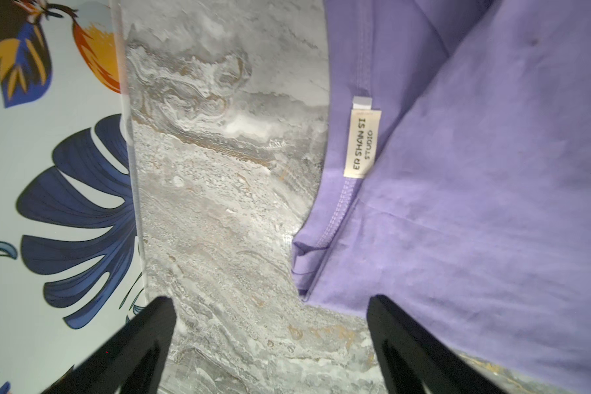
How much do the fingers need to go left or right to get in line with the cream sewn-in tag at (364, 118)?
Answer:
Right: 5.7 cm
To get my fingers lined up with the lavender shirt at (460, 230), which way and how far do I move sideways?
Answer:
Right: 11.8 cm
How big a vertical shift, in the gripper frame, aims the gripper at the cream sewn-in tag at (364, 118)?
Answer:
Up: 6.1 cm
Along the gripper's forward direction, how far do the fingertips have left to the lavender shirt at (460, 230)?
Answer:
Roughly 4.8 cm
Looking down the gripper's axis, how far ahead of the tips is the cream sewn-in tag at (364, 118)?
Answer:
Roughly 7.6 cm
